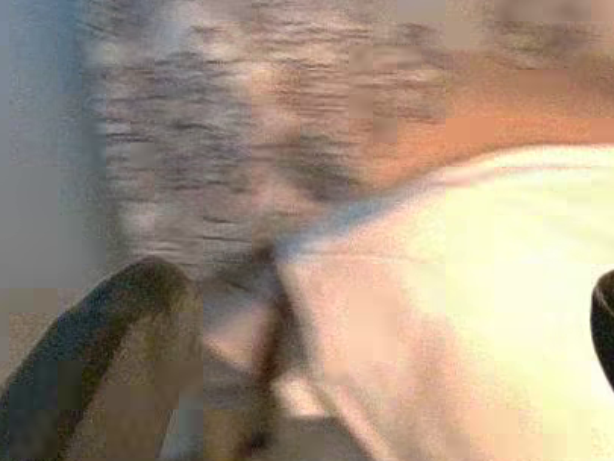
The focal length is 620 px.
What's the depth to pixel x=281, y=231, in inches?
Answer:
approx. 15.0 inches
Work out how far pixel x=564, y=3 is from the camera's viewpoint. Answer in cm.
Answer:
approx. 43.6 centimetres
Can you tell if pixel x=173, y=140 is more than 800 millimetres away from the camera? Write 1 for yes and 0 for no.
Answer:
0
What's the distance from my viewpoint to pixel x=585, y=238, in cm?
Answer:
approx. 38.3 centimetres
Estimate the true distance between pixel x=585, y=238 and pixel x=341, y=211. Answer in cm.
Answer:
approx. 15.8 centimetres
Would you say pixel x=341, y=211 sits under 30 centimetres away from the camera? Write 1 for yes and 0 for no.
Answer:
0
